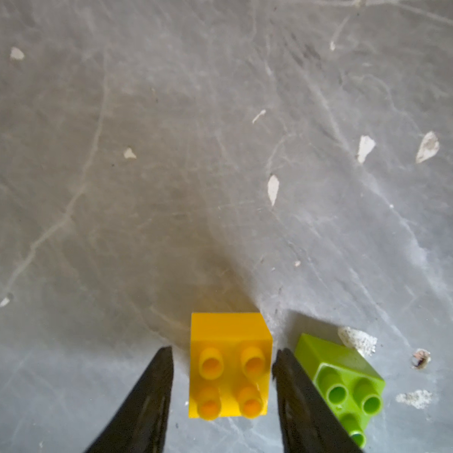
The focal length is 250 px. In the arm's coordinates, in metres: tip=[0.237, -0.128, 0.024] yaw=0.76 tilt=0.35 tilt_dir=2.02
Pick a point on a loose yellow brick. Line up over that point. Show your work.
Loose yellow brick: pixel (228, 364)
Going straight down, the gripper lands at: (220, 363)
Gap right in the image ≈ 0.002 m
Gap up in the image ≈ 0.002 m
Image right, in the arm's axes = (cos(yaw), sin(yaw)) = (cos(0.76), sin(0.76)) = (0.725, 0.689)
Image up, in the arm's axes = (-sin(yaw), cos(yaw)) = (-0.689, 0.725)
Move = gap right · image right + gap up · image up = 0.002 · (0.725, 0.689) + 0.002 · (-0.689, 0.725) = (0.000, 0.003) m
New position = tip + move = (0.237, -0.128) + (0.000, 0.003) = (0.237, -0.125) m
Length of the move = √(0.000² + 0.003²) = 0.003 m
Lined up already (within 0.02 m)? 0.003 < 0.02, so yes
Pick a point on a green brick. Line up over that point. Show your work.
Green brick: pixel (342, 376)
Going straight down, the gripper lands at: (220, 363)
Gap right in the image ≈ 0.048 m
Gap up in the image ≈ -0.010 m
Image right, in the arm's axes = (cos(yaw), sin(yaw)) = (cos(0.76), sin(0.76)) = (0.725, 0.689)
Image up, in the arm's axes = (-sin(yaw), cos(yaw)) = (-0.689, 0.725)
Move = gap right · image right + gap up · image up = 0.048 · (0.725, 0.689) + (-0.010) · (-0.689, 0.725) = (0.042, 0.026) m
New position = tip + move = (0.237, -0.128) + (0.042, 0.026) = (0.279, -0.102) m
Length of the move = √(0.042² + 0.026²) = 0.049 m
Lined up already (within 0.02 m)? 0.049 ≥ 0.02, so no
